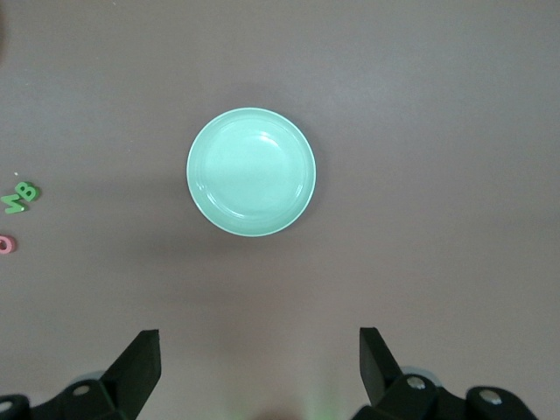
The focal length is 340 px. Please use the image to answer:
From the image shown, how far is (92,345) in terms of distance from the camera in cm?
61.9

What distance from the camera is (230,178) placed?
0.542m

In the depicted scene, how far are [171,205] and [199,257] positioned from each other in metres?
0.100

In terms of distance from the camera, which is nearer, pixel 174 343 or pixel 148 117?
pixel 148 117

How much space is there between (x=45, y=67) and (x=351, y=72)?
1.518ft

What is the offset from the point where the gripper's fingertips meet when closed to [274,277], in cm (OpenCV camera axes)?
(-0.2, 5.4, 41.9)

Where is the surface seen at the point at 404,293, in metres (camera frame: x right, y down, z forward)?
(0.213, 0.143, 0.585)

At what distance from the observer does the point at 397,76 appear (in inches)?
19.84

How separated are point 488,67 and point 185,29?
0.452 metres

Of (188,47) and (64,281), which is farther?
(64,281)

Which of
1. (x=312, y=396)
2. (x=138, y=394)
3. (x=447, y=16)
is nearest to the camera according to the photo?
(x=138, y=394)

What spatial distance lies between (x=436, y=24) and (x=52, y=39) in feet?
1.857

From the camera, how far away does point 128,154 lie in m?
0.538

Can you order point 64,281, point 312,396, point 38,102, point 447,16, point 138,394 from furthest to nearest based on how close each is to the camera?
point 312,396
point 64,281
point 38,102
point 447,16
point 138,394

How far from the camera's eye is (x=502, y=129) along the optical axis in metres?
0.519

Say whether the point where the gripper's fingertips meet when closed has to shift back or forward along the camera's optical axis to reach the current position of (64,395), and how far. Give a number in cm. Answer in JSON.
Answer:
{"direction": "back", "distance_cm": 6.2}

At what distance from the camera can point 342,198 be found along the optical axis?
0.549 meters

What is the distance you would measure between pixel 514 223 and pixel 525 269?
0.287ft

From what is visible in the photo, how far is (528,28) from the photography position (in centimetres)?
48.6

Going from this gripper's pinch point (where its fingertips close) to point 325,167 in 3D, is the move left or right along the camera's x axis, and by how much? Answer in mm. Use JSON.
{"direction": "right", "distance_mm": 80}

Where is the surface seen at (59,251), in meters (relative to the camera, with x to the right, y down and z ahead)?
(-0.383, 0.069, 0.578)

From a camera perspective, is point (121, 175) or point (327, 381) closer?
point (121, 175)

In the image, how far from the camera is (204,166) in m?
0.534

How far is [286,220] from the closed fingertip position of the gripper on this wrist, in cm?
37.8

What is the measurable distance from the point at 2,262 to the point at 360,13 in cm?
71.6

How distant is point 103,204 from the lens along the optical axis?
1.831 feet

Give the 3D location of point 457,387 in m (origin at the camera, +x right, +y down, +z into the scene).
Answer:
(0.328, 0.329, 0.627)
